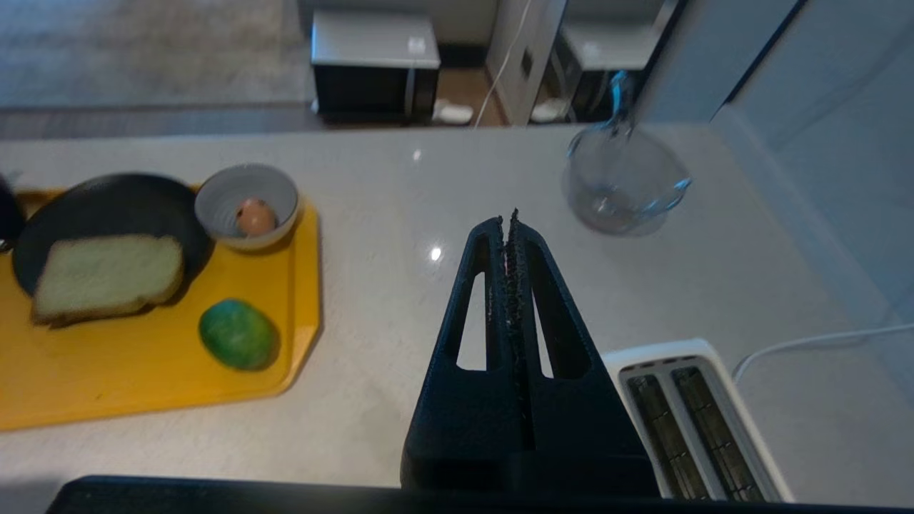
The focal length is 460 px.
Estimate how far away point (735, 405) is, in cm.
39.8
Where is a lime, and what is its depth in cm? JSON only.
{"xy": [239, 334], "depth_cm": 45.5}
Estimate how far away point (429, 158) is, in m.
0.704
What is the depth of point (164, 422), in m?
0.451
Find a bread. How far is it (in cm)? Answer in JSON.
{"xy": [116, 273], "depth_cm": 49.9}
